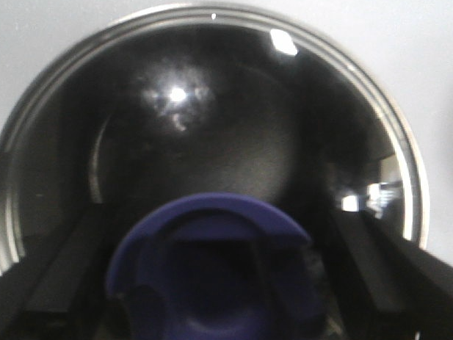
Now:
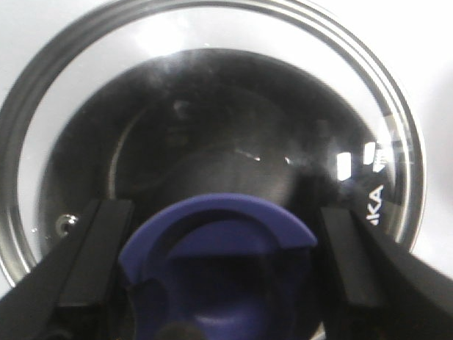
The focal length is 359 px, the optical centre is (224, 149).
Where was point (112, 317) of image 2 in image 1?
on the gripper
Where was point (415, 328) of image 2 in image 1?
on the gripper
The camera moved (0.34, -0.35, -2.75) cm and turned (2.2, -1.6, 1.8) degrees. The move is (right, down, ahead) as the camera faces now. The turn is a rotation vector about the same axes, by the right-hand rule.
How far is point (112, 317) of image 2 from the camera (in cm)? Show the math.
Same point in image 1: it moves with the camera, so can't triangulate
Depth by eye ≈ 8.0 cm
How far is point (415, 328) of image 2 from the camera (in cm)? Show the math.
Same point in image 1: it moves with the camera, so can't triangulate
Depth by eye ≈ 6.9 cm
